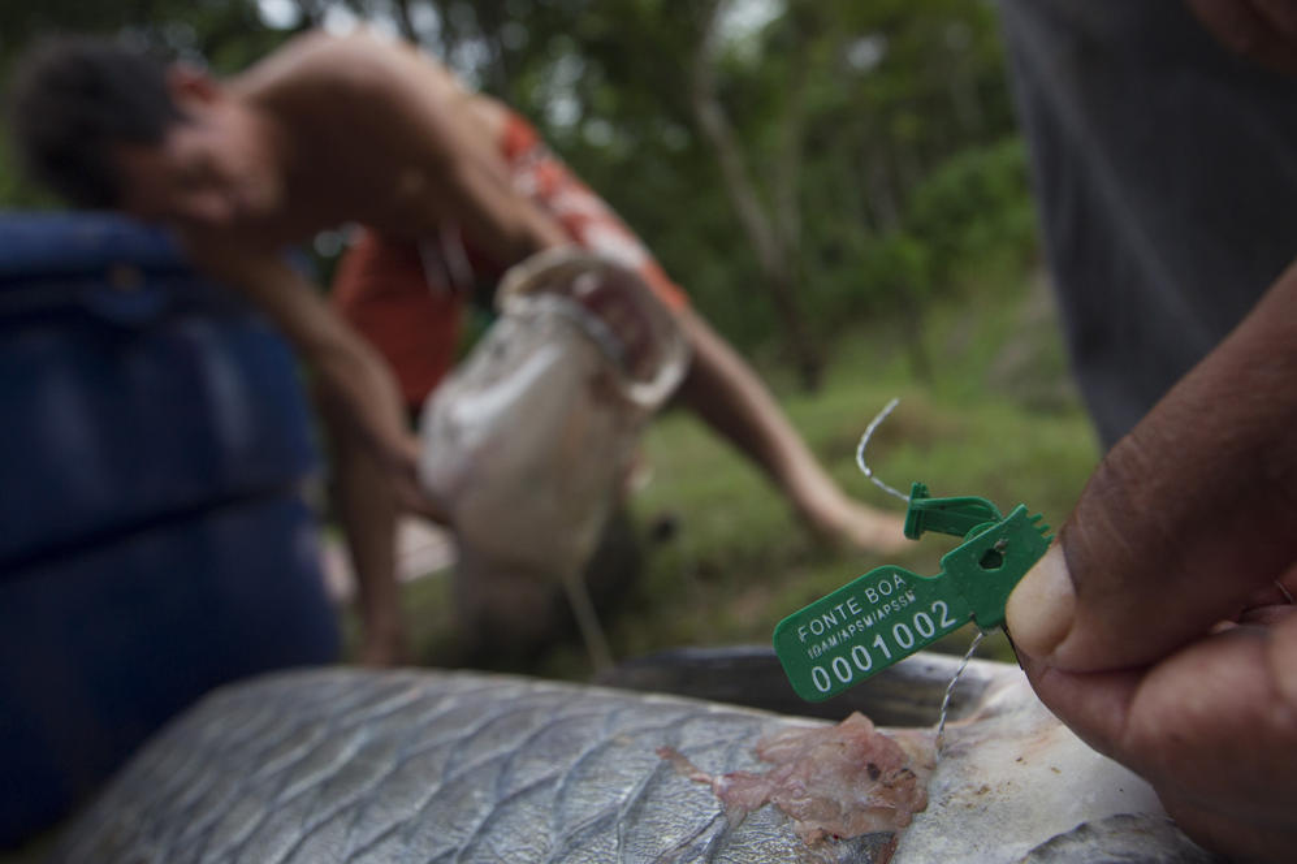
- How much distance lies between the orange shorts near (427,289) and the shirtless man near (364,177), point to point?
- 0.240 metres
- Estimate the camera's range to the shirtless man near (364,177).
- 1.297 metres
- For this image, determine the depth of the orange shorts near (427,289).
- 1.512 metres
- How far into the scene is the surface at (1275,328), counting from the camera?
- 0.426 metres
